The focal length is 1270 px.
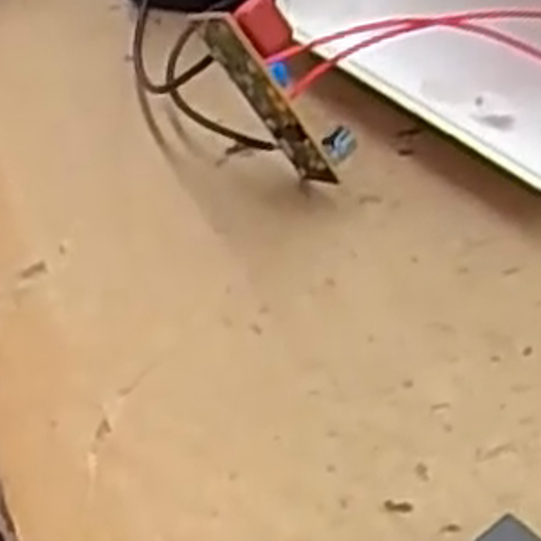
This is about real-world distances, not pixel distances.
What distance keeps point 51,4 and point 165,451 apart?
157 mm

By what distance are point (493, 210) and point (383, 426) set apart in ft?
0.21

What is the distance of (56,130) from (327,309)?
3.54 inches

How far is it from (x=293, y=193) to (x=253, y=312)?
3.8cm

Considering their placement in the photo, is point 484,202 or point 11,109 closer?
point 484,202

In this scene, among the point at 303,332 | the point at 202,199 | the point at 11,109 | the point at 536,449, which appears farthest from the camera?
the point at 11,109

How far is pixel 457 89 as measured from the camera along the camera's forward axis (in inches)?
11.23

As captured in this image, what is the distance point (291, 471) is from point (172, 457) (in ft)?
0.07

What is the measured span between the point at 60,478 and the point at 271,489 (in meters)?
0.04

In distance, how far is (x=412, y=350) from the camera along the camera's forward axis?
0.25 meters

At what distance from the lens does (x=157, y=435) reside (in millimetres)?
237

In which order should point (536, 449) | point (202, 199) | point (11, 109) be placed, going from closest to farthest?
point (536, 449) < point (202, 199) < point (11, 109)

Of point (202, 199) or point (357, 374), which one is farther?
point (202, 199)

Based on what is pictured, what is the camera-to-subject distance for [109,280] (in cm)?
26.6

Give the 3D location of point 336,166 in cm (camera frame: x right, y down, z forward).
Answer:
(1.4, -2.2, 27.5)

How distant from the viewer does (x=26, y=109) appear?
0.32m

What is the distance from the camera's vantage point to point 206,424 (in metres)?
0.24

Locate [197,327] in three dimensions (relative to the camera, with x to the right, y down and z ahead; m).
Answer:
(-0.015, 0.011, 0.255)

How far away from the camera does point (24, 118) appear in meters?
0.31

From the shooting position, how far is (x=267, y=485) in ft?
0.74

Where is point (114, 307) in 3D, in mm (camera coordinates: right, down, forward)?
(-32, 8, 261)

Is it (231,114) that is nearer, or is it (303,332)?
(303,332)

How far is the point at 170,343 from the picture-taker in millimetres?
252
